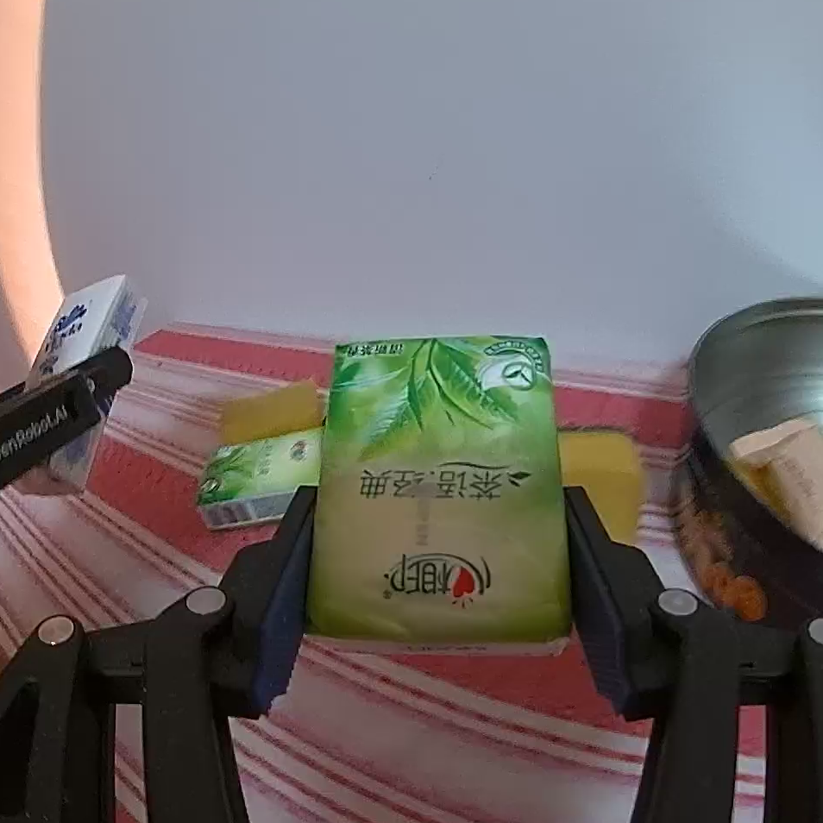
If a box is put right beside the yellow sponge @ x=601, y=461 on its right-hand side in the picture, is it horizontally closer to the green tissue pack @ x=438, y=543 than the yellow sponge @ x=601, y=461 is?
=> no
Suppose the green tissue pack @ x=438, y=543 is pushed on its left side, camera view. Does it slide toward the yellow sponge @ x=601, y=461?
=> yes
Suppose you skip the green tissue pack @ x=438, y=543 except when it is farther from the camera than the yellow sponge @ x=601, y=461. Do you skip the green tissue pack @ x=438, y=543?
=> yes
